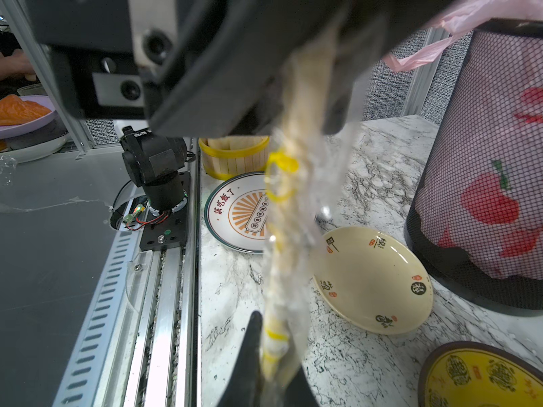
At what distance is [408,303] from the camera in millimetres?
293

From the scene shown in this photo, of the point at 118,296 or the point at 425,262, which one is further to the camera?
the point at 425,262

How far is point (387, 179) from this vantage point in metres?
0.513

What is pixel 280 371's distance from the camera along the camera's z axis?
0.219ft

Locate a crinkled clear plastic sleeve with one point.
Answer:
(282, 211)

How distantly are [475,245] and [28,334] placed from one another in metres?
0.542

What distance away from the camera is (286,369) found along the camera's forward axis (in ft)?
0.219

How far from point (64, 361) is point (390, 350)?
0.367m

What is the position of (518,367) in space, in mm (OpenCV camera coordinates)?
(247, 153, 237)

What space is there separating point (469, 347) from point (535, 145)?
19.5 centimetres

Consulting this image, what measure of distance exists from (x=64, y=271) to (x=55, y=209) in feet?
0.599

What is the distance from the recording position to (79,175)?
0.543m

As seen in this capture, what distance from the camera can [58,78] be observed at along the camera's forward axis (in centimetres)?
6.7

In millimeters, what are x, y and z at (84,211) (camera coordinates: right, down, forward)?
(-370, 15, 444)

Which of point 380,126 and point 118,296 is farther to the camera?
point 380,126

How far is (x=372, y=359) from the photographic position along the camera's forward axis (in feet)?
0.837

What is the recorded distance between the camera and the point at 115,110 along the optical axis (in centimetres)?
7.7
